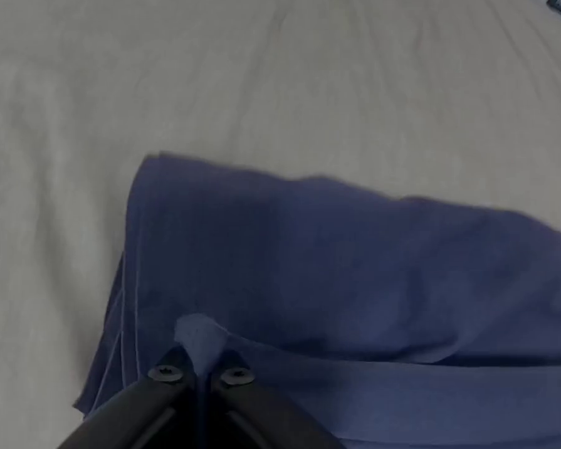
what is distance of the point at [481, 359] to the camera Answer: 16.9 cm
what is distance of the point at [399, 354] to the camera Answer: 16.1 cm
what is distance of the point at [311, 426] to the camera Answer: 7.1 cm
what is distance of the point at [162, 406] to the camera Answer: 7.6 cm
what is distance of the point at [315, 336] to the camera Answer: 15.4 cm
